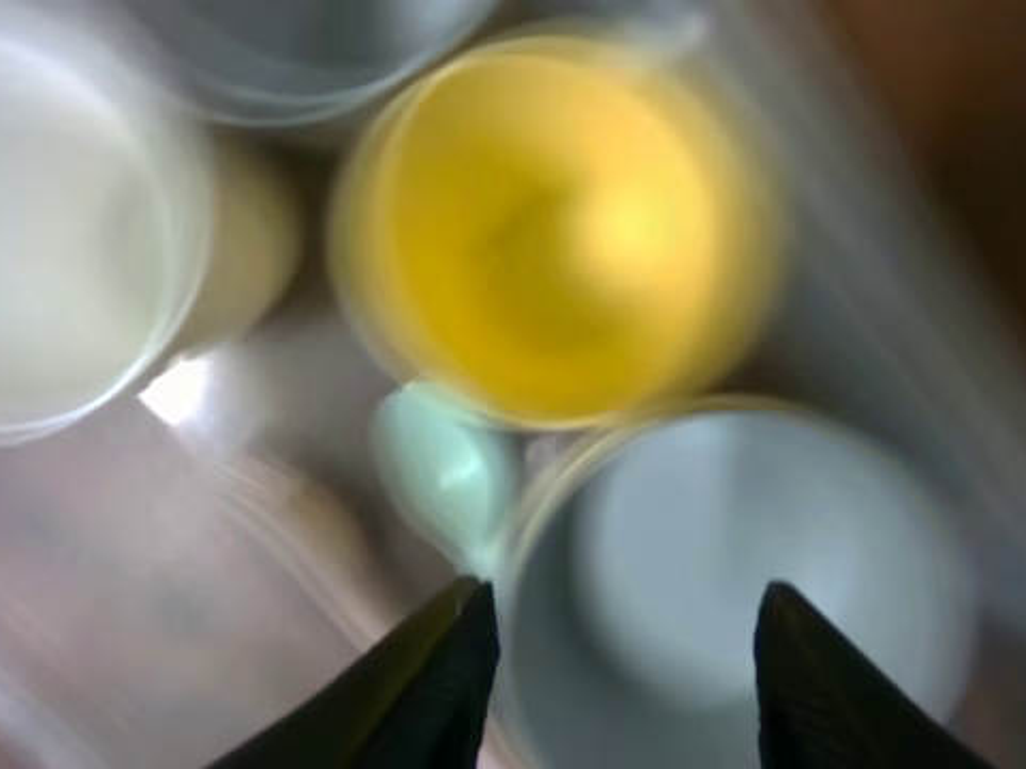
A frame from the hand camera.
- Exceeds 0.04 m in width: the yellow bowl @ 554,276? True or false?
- true
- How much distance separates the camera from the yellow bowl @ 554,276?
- The yellow bowl @ 554,276 sits about 14.6 cm away.
